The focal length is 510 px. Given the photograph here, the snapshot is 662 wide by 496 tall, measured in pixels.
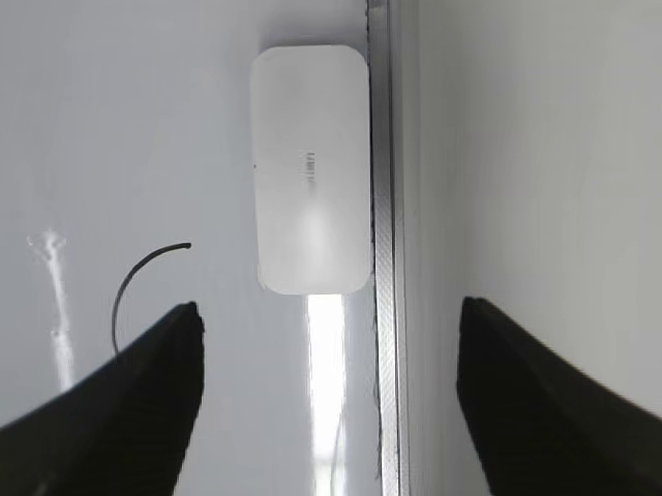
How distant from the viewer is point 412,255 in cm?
30.9

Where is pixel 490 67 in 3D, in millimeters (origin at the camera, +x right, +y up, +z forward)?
(89, 92, 290)

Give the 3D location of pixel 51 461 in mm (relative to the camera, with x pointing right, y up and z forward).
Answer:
(-35, -29, 64)

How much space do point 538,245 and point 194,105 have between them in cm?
21.9

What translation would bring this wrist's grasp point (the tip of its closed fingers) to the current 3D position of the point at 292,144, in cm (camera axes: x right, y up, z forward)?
(-2.3, 7.5, 17.4)

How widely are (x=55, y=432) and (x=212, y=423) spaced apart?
272mm

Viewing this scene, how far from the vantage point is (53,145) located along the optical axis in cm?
30.5

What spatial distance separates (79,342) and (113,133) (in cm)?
13.3

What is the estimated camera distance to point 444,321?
31.3 centimetres

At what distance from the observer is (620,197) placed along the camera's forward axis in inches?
11.69

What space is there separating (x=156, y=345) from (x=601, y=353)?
0.968 ft

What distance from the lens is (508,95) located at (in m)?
0.29

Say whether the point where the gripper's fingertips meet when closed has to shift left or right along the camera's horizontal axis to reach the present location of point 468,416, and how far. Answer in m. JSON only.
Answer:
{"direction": "right", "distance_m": 0.031}

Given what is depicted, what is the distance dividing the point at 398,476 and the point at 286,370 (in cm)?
9.6

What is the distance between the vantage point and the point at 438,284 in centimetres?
31.0

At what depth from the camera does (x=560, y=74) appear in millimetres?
289

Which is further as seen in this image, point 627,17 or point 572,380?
point 627,17

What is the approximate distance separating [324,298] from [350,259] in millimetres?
29

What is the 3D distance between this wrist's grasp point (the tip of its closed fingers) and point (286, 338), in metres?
0.20

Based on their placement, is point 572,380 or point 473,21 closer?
point 572,380

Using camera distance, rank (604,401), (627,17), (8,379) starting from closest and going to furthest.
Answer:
1. (604,401)
2. (627,17)
3. (8,379)

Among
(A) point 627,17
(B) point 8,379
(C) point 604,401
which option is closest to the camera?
(C) point 604,401

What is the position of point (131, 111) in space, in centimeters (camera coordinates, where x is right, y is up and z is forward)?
(-11.8, 6.9, 30.0)

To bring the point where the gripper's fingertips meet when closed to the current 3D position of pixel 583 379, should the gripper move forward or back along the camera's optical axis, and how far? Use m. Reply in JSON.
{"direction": "back", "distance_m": 0.037}

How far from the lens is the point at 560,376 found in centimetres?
8.4

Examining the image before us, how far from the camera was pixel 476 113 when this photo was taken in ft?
0.97

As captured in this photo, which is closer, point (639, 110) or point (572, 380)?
point (572, 380)
